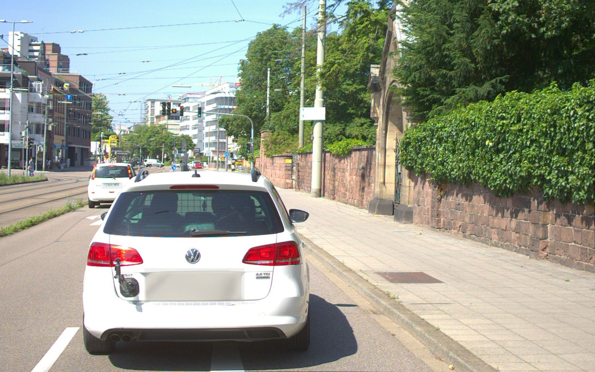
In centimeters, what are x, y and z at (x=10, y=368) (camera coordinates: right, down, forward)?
(-213, 138, 791)

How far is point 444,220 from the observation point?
73.0ft

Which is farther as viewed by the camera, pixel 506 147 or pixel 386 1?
pixel 386 1

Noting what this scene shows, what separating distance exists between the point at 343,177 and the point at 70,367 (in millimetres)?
32315

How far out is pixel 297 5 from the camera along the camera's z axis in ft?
103

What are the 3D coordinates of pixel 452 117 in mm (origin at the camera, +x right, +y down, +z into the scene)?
(3096, -1267, 20931)

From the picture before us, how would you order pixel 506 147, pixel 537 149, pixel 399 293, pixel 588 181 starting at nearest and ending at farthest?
1. pixel 399 293
2. pixel 588 181
3. pixel 537 149
4. pixel 506 147

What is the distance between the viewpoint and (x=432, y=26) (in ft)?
72.6

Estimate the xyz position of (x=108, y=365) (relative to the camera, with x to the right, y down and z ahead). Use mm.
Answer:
(-1387, 1346, 7871)

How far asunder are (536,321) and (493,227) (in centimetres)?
923

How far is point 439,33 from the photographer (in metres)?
21.9

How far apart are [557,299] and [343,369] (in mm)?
4325

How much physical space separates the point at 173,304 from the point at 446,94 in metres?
17.8

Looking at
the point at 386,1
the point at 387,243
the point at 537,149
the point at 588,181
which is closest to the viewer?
the point at 588,181

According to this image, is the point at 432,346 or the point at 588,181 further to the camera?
the point at 588,181

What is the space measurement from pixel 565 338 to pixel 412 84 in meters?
16.6

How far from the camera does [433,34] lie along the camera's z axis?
887 inches

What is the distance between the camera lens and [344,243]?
61.8 feet

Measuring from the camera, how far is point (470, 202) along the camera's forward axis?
20352 millimetres

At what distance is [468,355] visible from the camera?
7.97 meters

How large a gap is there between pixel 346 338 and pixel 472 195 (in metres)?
11.6

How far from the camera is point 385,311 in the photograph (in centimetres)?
1091

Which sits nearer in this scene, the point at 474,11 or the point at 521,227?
the point at 521,227
